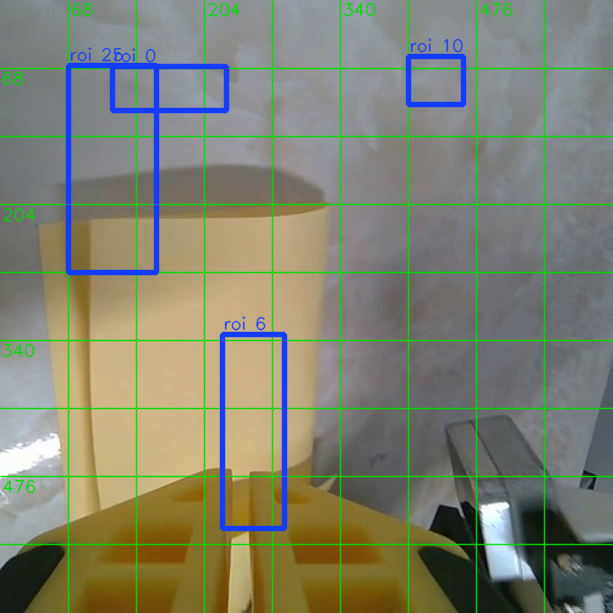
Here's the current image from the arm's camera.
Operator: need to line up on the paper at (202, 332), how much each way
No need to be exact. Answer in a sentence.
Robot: You'd go 1 centimeter to the left and 0 centimeters up.
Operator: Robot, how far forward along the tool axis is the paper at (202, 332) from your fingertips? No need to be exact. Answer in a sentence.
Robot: The paper at (202, 332) is 5 centimeters ahead.
